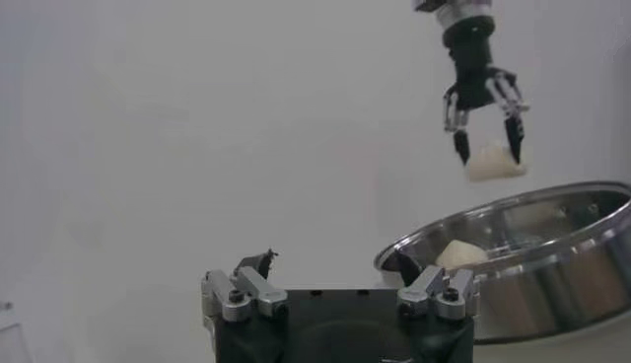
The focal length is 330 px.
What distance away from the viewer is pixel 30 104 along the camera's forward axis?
59.0 cm

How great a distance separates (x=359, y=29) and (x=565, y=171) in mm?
578

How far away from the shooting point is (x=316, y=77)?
697mm

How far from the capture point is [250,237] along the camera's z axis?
2.192 ft

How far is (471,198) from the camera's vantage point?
0.732m

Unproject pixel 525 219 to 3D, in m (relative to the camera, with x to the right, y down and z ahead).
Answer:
(0.309, 0.054, 0.476)

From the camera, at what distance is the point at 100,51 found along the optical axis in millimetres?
609

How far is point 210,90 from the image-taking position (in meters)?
0.653

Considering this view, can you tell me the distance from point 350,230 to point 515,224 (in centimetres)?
31.7

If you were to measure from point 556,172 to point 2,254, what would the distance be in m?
1.151

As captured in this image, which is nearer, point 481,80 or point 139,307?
point 481,80

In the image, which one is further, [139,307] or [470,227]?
[139,307]

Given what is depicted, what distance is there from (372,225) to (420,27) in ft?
1.512

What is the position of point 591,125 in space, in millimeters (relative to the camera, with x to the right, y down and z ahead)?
(648, -135, 758)

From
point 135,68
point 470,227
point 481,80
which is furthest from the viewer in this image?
point 135,68

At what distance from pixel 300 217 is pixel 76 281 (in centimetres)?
44.1

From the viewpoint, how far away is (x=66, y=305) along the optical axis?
0.604 metres

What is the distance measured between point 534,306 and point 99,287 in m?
0.699

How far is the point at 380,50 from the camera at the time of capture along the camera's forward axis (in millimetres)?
719

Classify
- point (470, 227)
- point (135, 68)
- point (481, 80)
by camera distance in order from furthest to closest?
1. point (135, 68)
2. point (470, 227)
3. point (481, 80)

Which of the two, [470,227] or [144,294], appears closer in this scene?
[470,227]

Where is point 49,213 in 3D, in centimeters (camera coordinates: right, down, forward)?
(-49.8, 5.7, 59.8)

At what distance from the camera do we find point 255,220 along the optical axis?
670 millimetres
